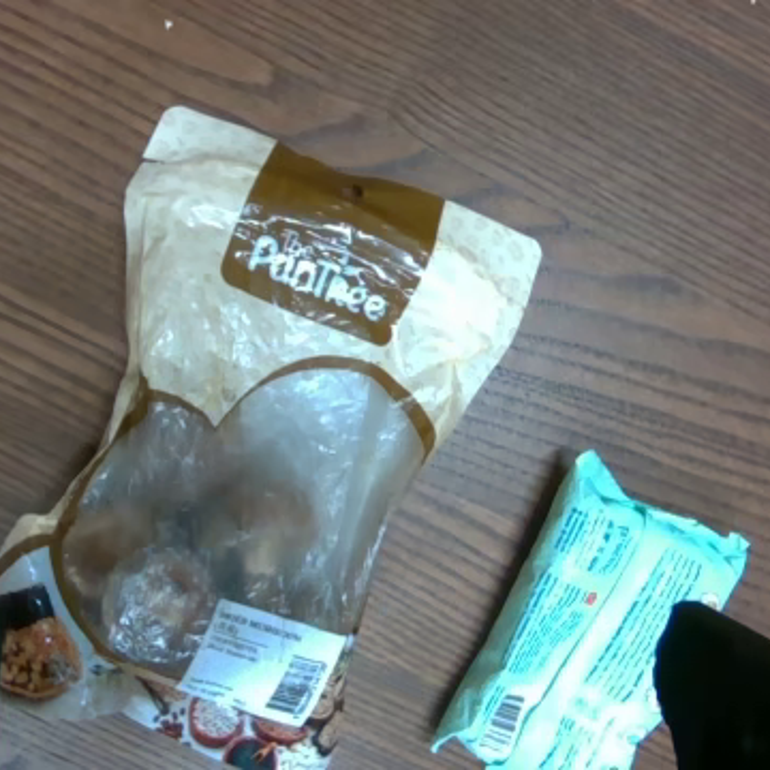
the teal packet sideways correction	right: 8.9 cm
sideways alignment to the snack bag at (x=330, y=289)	right: 0.4 cm
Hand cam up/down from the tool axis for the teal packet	down
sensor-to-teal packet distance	26.3 cm
